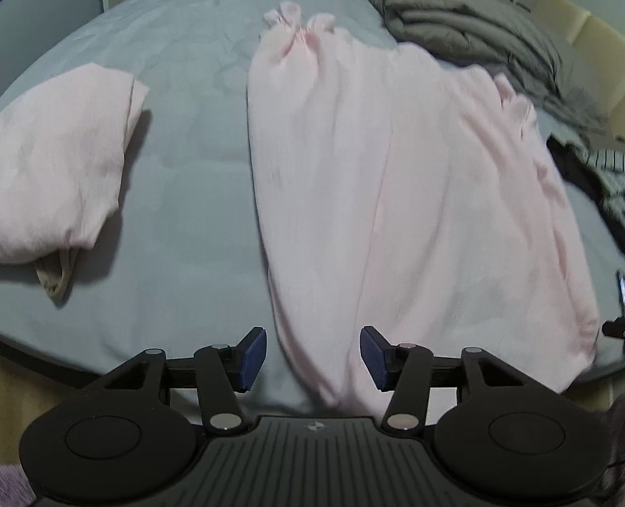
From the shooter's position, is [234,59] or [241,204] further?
[234,59]

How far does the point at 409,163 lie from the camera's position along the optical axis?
0.293 meters

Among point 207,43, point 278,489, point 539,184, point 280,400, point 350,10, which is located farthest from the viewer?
point 350,10

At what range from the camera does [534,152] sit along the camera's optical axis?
40.3cm

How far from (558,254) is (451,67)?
51.8 cm

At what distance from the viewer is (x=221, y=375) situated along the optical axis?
8.0cm

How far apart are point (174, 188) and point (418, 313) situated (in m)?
0.244

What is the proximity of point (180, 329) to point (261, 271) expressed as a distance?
78 millimetres

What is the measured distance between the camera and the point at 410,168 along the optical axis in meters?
0.288

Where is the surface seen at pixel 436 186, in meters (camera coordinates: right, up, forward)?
(0.124, 0.068, 0.280)

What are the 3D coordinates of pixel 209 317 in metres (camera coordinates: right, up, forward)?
(-0.076, -0.047, 0.210)

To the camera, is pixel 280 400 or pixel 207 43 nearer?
pixel 280 400

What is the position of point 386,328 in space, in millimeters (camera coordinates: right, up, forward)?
(58, -58, 225)

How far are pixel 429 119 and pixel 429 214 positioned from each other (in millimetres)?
167

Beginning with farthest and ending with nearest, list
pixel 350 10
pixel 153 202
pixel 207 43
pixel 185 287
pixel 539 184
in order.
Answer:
pixel 350 10 > pixel 207 43 > pixel 539 184 > pixel 153 202 > pixel 185 287

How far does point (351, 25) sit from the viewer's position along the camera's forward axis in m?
0.563

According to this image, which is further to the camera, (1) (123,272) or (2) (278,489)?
(1) (123,272)

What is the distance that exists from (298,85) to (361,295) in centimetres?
27.7

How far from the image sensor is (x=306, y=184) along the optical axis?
0.265m

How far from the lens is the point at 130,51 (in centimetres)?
38.5

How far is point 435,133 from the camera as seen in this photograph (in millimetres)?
327

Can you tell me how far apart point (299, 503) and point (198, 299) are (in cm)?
19.7

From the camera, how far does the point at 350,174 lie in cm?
27.5
